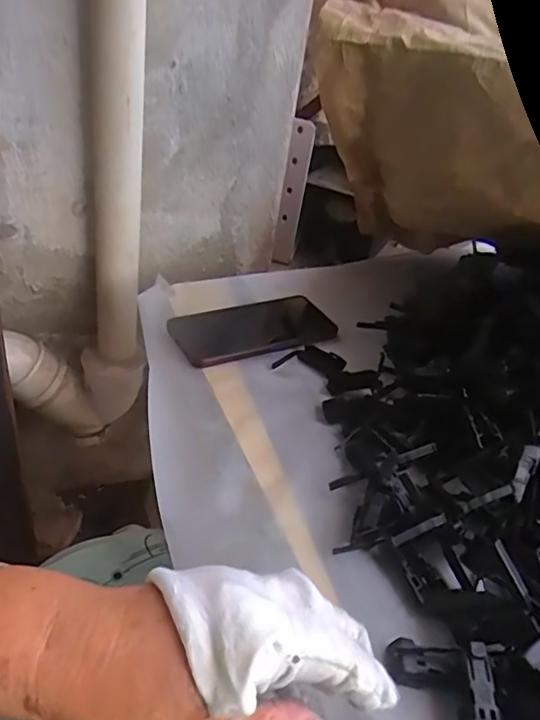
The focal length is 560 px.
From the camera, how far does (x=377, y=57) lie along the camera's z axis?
0.403m

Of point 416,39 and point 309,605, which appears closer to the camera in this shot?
point 309,605

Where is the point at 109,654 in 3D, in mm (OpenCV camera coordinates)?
(-60, 111, 212)

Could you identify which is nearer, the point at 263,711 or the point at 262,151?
the point at 263,711

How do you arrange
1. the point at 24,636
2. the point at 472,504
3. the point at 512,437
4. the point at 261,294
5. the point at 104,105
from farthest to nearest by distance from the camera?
the point at 261,294 → the point at 104,105 → the point at 512,437 → the point at 472,504 → the point at 24,636

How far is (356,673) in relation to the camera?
0.758ft

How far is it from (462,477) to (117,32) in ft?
1.612

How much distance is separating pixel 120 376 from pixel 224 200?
0.842ft

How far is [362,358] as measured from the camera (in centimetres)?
58.7

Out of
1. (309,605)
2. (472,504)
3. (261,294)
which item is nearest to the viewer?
(309,605)

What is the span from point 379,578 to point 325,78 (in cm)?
36.5

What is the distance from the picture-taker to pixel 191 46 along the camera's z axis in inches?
23.17

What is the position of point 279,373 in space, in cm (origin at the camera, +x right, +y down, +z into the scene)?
(0.9, 1.3, 52.5)

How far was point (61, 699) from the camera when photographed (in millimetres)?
206

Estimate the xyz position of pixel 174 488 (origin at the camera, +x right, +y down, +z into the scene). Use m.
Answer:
(-0.072, 0.097, 0.423)

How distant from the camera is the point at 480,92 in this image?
1.284 ft

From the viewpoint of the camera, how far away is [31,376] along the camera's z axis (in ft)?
2.261

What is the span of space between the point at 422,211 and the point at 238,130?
0.227 m

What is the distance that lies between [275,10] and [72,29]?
20.1cm

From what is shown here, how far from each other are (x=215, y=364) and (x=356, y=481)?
0.597ft

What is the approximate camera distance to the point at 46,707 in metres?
0.208

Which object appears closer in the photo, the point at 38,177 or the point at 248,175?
the point at 38,177

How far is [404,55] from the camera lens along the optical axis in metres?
0.394
